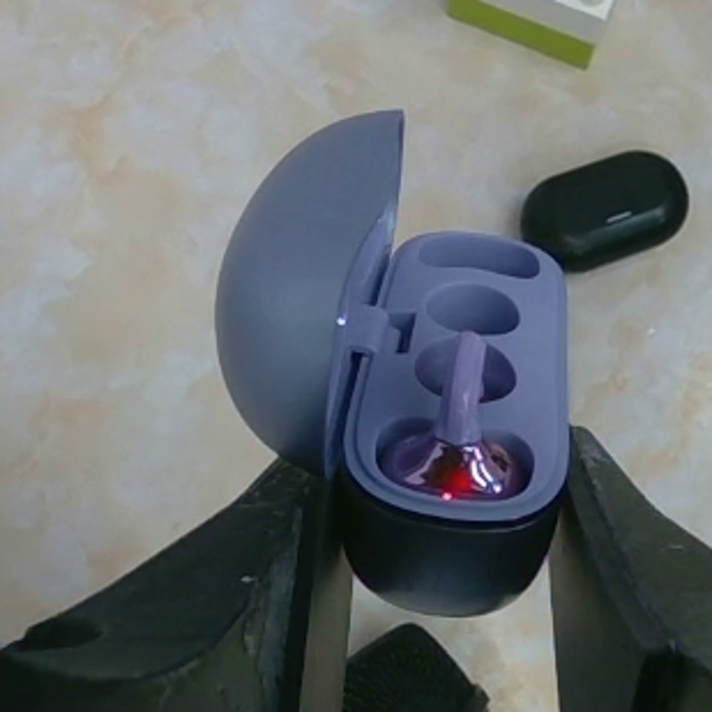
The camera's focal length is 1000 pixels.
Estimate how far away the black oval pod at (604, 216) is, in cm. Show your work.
Physical size ≈ 3.8 cm
Opposite edges: (587, 164), (619, 258)
Apparent size = sqrt((619 - 587)^2 + (258 - 164)^2) = 99 px
Distance from the camera = focal length * physical size / apparent size = 1000 * 3.8 / 99 = 38.4 cm
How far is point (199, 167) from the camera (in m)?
0.397
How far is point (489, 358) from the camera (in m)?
0.130
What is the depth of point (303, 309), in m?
0.123
